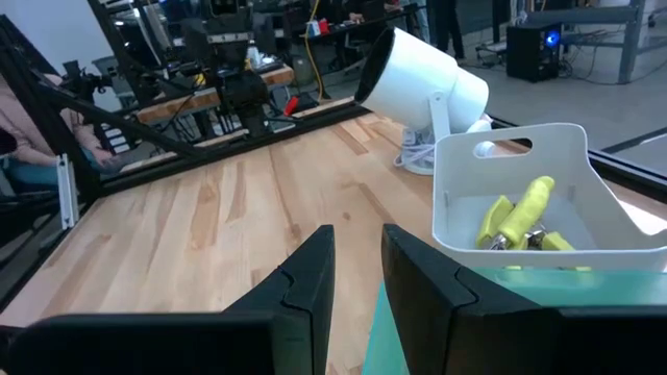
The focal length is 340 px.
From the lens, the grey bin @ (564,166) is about 33 cm away.
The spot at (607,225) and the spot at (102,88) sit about 220 cm from each other.
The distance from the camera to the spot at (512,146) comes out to 49 cm.
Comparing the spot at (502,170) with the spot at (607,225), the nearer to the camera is the spot at (607,225).
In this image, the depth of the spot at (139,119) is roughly 160 cm.
